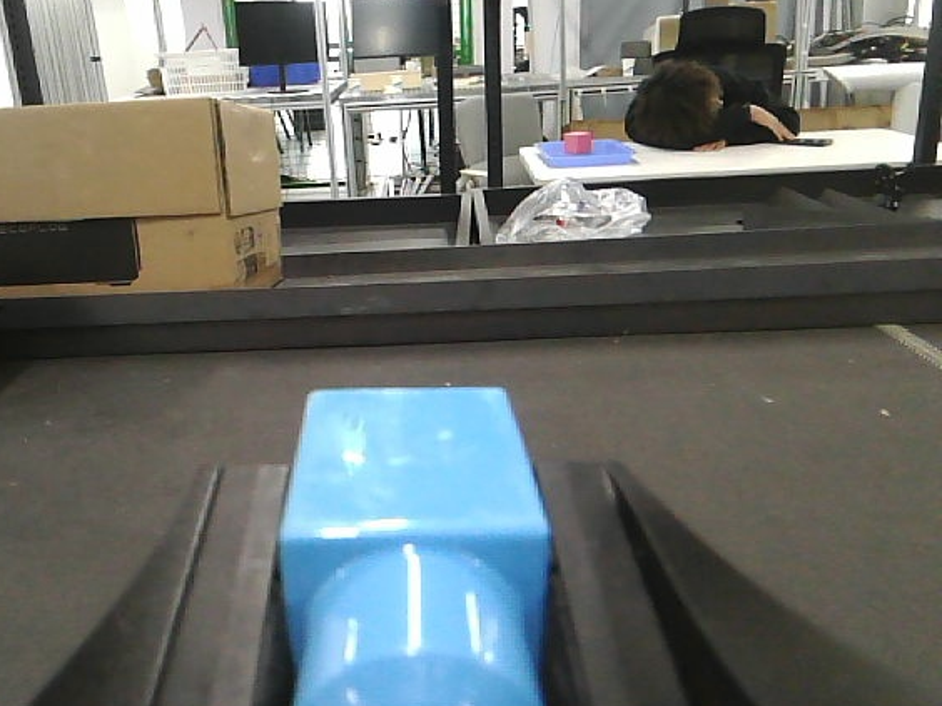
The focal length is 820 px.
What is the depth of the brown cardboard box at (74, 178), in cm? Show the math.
Physical span ≈ 21.1 cm
Edges: (72, 106), (79, 293)
Span in pixels = √((79 − 72)² + (293 − 106)²) = 187 px
Depth = focal length × physical span / span in pixels = 820 × 21.1 / 187 = 92.5 cm
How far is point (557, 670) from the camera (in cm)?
8.0
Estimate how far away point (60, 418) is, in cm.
82.0
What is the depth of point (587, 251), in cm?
114.3
